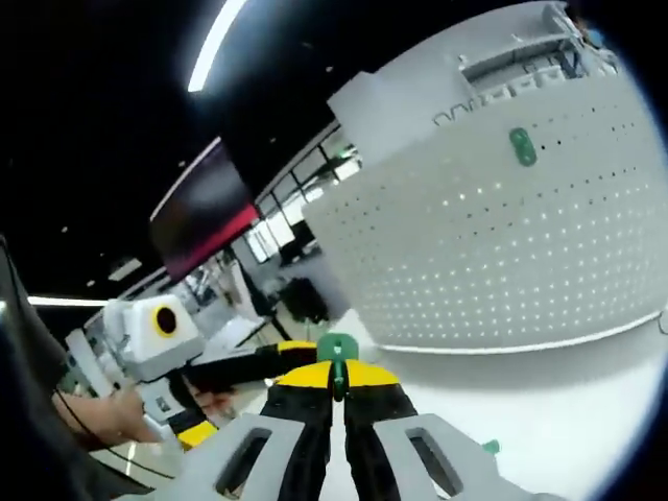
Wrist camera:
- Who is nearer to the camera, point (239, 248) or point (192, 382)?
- point (192, 382)
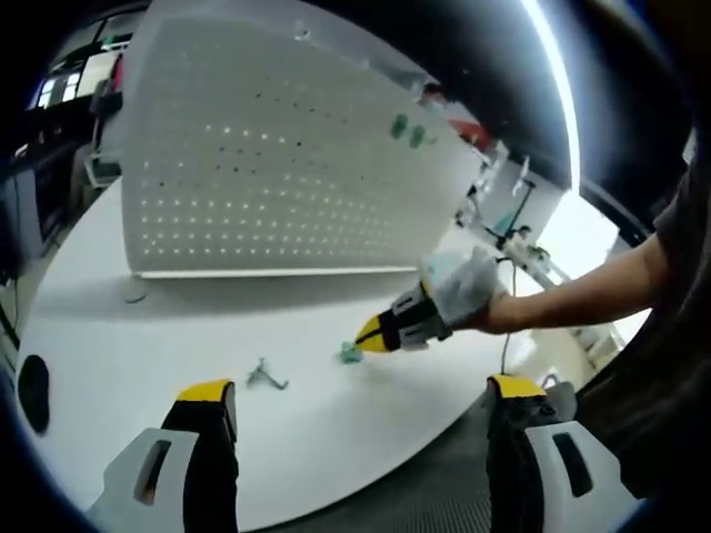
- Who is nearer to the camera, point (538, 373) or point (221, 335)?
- point (221, 335)
